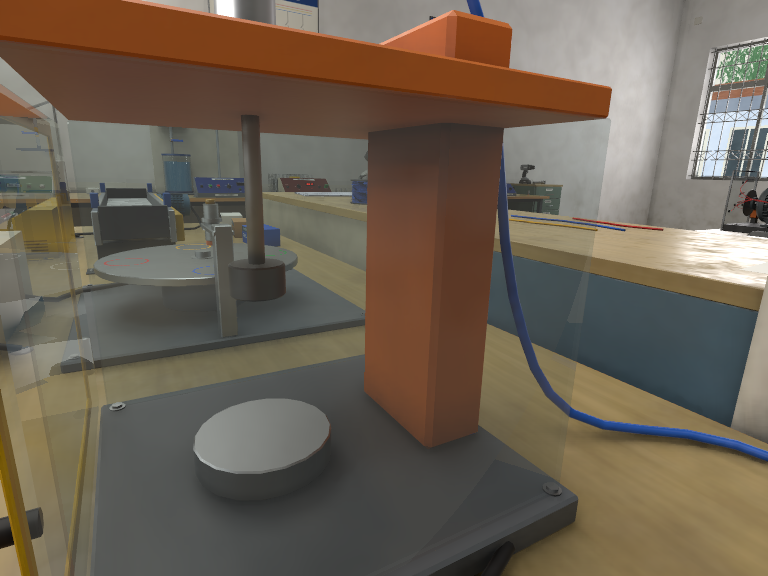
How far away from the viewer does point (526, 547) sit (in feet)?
0.867

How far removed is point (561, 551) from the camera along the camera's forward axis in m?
0.262

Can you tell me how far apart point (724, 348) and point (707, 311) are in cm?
3.8

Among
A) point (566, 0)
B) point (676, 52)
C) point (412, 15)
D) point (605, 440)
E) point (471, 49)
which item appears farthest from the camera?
point (676, 52)

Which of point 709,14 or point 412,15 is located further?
point 709,14

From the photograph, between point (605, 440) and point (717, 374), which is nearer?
point (605, 440)

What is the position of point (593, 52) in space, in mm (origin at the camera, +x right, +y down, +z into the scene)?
(2655, -2984, 5708)

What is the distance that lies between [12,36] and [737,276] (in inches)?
22.56

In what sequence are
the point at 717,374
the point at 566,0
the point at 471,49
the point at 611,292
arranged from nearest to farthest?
the point at 471,49 → the point at 717,374 → the point at 611,292 → the point at 566,0

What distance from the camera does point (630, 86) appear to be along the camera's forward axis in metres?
6.204

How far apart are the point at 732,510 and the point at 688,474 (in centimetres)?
3.7

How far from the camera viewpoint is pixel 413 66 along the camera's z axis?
16.7cm

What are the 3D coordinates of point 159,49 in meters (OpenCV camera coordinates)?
(-0.063, -0.067, 0.127)

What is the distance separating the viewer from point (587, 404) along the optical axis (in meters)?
0.432

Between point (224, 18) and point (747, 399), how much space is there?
47.8 centimetres

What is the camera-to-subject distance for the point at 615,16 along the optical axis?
575.5 centimetres

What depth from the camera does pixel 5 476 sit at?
131 millimetres

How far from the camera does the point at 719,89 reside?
6.142 meters

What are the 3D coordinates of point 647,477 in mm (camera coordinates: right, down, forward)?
(192, 138, 329)

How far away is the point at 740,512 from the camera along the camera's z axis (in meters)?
0.297

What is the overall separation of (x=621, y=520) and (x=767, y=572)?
0.073m

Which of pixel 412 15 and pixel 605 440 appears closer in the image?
pixel 605 440

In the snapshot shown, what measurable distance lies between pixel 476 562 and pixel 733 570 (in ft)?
0.483
